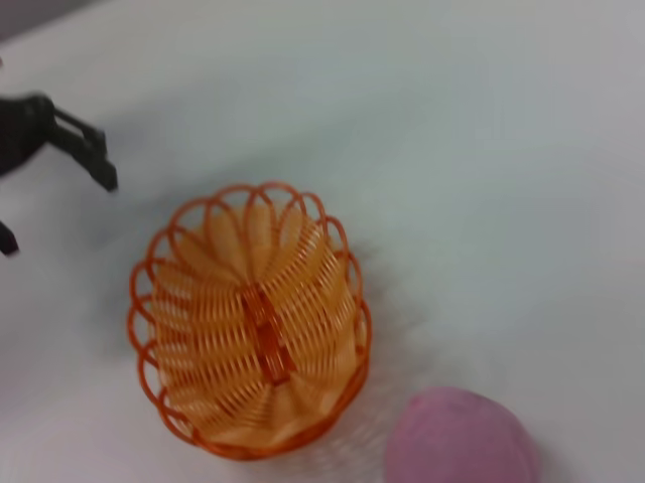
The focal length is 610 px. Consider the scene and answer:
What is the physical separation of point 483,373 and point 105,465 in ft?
0.653

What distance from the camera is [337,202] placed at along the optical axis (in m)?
0.409

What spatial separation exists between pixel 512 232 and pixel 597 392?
0.349 ft

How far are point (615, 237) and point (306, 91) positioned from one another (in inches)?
10.72

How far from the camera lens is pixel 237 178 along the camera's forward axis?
451mm

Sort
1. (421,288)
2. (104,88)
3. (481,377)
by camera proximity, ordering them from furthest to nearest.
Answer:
(104,88)
(421,288)
(481,377)

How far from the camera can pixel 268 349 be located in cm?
33.4

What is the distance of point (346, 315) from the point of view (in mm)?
315

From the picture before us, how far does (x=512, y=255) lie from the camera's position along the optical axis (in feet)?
1.142

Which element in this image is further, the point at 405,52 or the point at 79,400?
the point at 405,52

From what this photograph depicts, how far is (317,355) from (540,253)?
0.138 metres

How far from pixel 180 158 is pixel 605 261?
12.44 inches

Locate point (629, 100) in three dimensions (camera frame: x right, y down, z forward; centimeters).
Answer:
(20.0, -9.5, 41.0)

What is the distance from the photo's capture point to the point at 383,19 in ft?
1.822

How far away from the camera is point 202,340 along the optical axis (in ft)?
1.114

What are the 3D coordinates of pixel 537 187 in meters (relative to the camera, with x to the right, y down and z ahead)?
(0.128, -0.034, 0.378)

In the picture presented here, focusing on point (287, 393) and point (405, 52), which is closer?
point (287, 393)

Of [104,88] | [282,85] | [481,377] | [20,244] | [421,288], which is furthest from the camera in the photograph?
[104,88]

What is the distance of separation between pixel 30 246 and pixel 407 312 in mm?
289

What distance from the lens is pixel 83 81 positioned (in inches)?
24.02

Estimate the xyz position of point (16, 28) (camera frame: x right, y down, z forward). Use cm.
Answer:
(-39.2, -27.0, 77.3)

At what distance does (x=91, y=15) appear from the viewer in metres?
0.716

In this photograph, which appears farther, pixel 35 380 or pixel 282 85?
pixel 282 85
